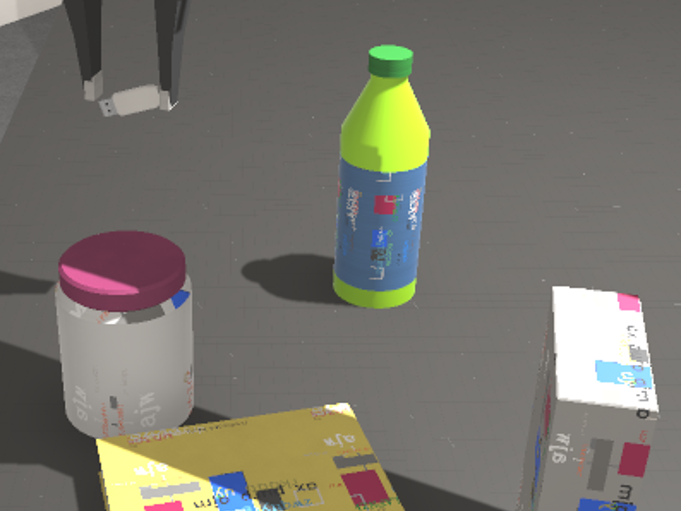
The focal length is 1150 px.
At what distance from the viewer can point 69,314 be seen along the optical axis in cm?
66.2

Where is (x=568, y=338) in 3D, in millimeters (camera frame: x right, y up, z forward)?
(101, -37, 514)

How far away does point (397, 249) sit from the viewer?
2.743 ft

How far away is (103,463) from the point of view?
2.124 feet

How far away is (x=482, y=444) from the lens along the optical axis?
2.372ft

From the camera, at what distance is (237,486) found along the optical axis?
638 mm

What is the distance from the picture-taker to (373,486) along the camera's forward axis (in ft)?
2.114

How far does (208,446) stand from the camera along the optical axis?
0.666 m

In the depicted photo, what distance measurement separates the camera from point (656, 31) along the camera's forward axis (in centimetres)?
145.7

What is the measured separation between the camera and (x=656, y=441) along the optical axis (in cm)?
73.6
